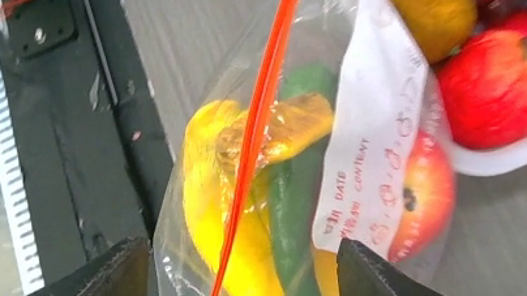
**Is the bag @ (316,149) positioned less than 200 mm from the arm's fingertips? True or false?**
True

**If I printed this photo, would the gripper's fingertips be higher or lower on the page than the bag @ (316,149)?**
Lower

